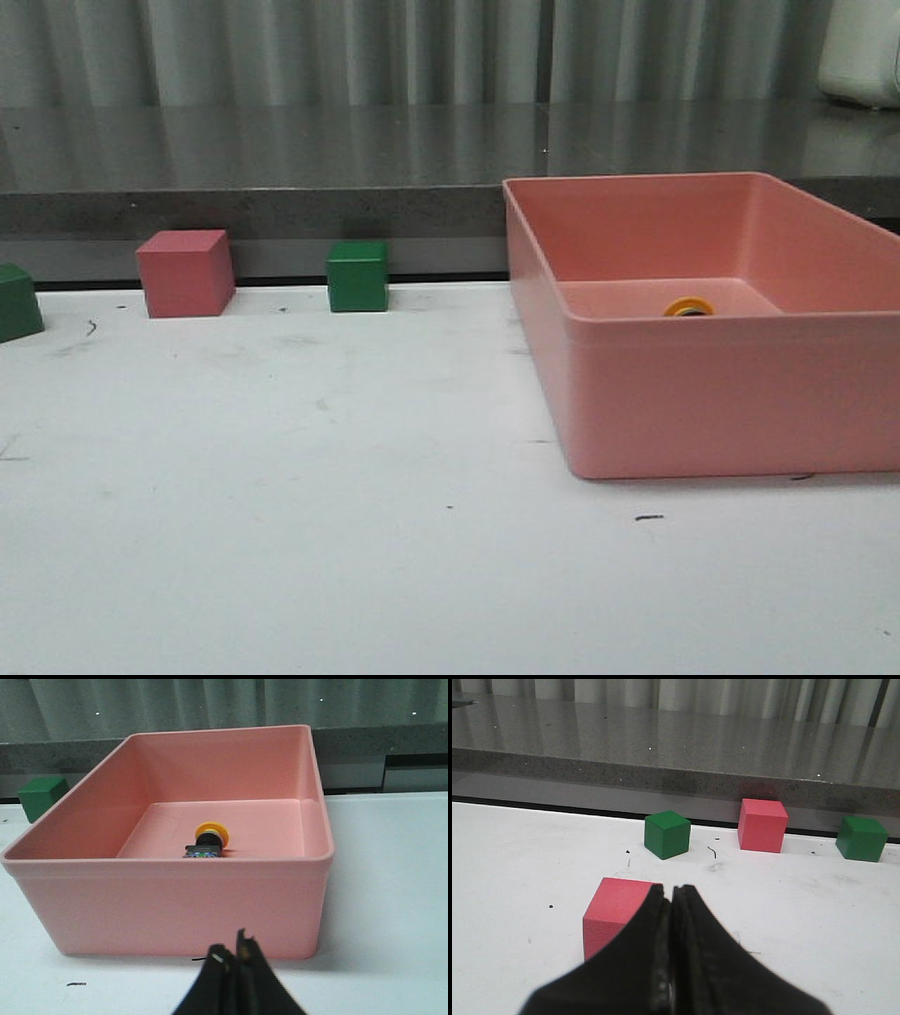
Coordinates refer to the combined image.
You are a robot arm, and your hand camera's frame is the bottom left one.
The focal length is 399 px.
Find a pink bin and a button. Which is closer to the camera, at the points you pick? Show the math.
Pink bin: at (172, 898), depth ≈ 29.1 cm
Button: at (206, 840), depth ≈ 42.5 cm
Depths: 29.1 < 42.5
Closer to the camera: pink bin
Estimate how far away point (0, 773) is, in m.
0.613
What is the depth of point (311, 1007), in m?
0.284
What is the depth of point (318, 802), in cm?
32.4
